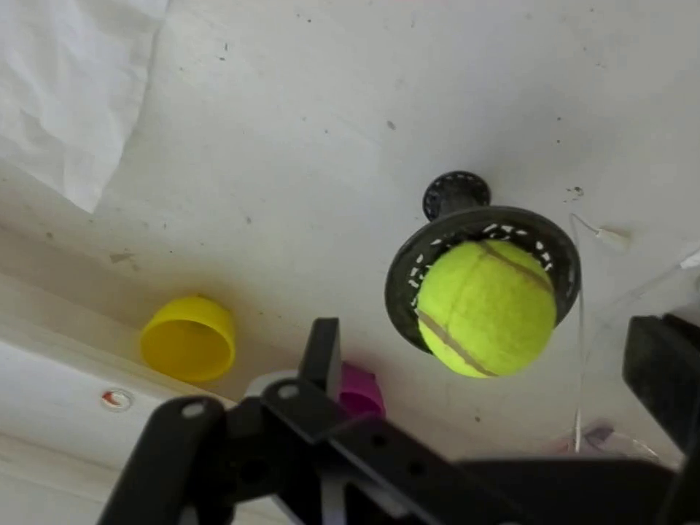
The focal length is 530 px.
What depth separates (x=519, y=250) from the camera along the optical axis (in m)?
0.233

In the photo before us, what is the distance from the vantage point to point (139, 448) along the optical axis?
3.94 inches

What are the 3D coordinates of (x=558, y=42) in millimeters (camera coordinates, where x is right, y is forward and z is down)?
(106, 265, -111)

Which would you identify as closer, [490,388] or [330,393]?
[330,393]

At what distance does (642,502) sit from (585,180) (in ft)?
0.858

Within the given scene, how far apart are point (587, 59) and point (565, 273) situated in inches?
4.53

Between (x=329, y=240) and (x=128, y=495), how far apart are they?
259 mm

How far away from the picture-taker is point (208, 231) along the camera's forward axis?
1.108 feet

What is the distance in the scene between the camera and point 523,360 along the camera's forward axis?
22.3 cm

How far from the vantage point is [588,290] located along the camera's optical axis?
1.185ft

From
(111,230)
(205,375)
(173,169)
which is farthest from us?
(205,375)

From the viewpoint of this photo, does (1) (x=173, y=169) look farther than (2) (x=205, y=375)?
No

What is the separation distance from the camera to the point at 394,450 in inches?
3.50

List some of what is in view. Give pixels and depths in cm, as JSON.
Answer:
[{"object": "ball", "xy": [487, 308], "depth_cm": 21.4}]

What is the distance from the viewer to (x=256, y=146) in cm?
30.3

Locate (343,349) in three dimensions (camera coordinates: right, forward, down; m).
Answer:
(-0.004, 0.399, 0.065)

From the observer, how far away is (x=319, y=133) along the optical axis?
0.298m

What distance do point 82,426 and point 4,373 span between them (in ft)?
0.179
